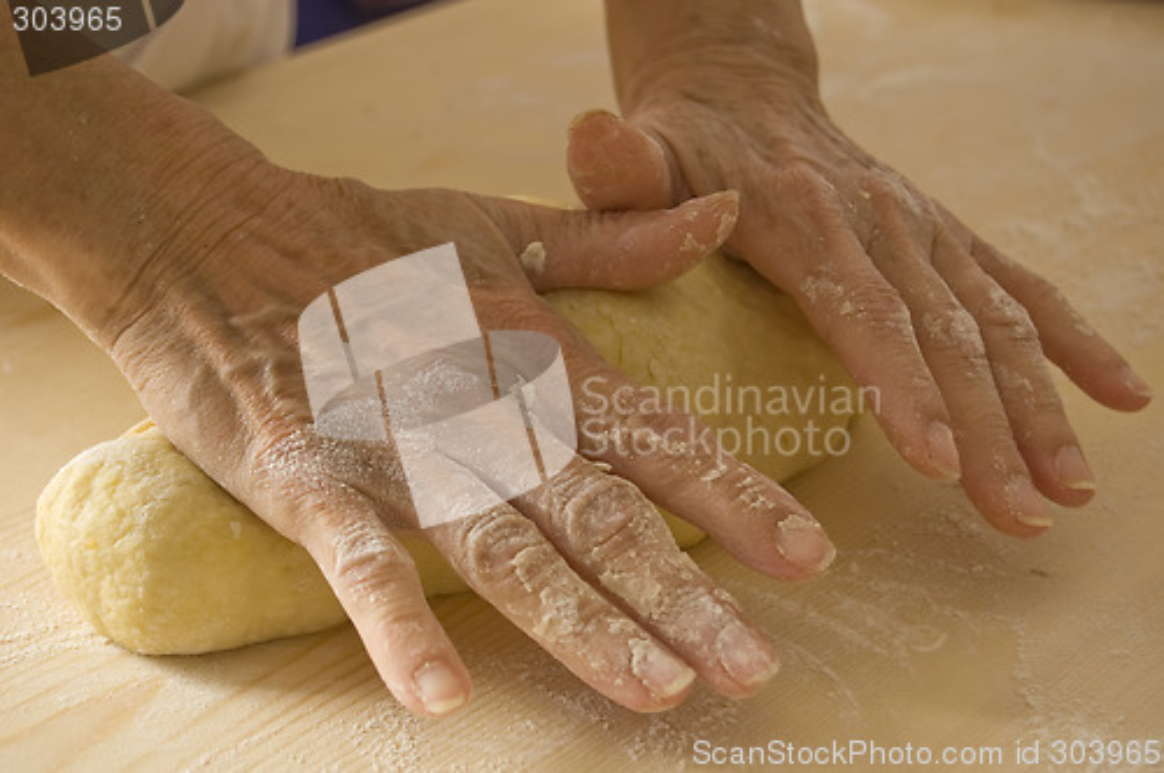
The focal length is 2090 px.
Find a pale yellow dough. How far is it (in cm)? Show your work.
Location: (268, 585)
Opposite edges: (66, 592), (806, 327)
Apparent size = sqrt((806 - 66)**2 + (592 - 327)**2) = 786 px
Actual size ~ 20.0 cm
Distance from the camera = focal length * actual size / apparent size = 2090 * 20.0 / 786 = 53.2 cm
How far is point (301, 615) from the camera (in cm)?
53.3
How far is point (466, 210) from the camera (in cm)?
57.8
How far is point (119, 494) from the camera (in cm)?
53.1
